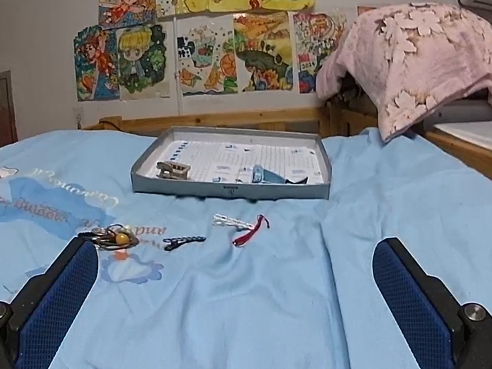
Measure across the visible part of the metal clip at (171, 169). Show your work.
Physical span: about 6.0 cm
Opposite edges: (157, 169), (189, 169)
Apparent span = 189 - 157 = 32 px
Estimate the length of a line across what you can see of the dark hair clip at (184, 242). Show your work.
Physical span: about 5.0 cm
Opposite edges: (165, 245), (205, 239)
Apparent span = sqrt((205 - 165)^2 + (245 - 239)^2) = 40 px
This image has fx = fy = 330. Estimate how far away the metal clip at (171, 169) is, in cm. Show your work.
Distance = focal length * physical span / apparent span = 330 * 6.0 / 32 = 61.9 cm
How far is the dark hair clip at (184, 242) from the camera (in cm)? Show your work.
Distance = focal length * physical span / apparent span = 330 * 5.0 / 40 = 41.2 cm
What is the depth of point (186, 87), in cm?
151.7
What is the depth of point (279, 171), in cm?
63.2
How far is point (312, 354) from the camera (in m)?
0.20
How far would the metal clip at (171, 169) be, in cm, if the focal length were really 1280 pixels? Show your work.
Distance = focal length * physical span / apparent span = 1280 * 6.0 / 32 = 240.0 cm
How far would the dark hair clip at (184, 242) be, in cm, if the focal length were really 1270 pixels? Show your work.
Distance = focal length * physical span / apparent span = 1270 * 5.0 / 40 = 158.8 cm
